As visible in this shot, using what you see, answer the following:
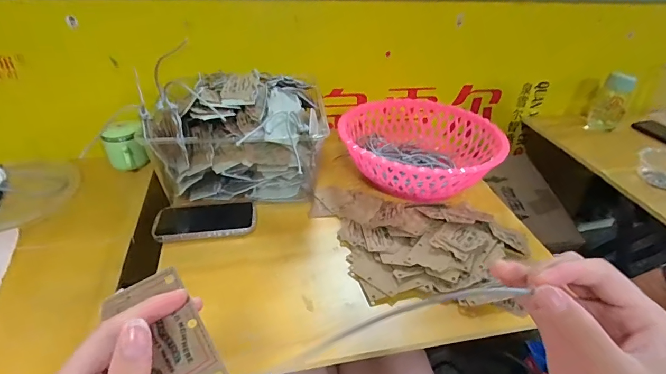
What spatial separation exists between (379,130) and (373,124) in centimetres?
1.9

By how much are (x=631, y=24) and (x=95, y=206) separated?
1466 millimetres

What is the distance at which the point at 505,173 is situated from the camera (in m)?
1.077

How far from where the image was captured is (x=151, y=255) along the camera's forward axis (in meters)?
0.619

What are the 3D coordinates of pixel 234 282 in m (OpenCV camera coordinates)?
(-0.135, 0.132, 0.542)

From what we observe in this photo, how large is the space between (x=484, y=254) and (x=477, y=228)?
5.0 centimetres

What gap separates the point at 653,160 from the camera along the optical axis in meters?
0.921

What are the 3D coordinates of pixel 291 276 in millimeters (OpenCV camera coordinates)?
(-60, 129, 567)

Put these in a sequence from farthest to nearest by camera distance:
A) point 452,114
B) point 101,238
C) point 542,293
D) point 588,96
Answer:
point 588,96 > point 452,114 > point 101,238 > point 542,293

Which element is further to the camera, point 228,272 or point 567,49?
point 567,49

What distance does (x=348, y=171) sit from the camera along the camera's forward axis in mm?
796

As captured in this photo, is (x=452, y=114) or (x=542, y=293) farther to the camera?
(x=452, y=114)

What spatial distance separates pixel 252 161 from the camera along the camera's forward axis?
0.644 metres

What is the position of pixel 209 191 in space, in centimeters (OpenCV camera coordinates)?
(-22.1, 0.8, 70.2)

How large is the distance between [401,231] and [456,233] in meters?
0.082

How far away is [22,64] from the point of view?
0.774 meters

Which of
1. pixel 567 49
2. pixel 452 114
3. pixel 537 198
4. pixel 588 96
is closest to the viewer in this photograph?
pixel 452 114

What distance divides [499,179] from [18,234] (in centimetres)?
104.8

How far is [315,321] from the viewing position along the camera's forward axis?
19.93 inches

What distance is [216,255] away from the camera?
1.896ft

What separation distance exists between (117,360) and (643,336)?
27.7 cm

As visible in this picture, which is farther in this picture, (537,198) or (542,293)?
(537,198)

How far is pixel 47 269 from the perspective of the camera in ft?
2.052
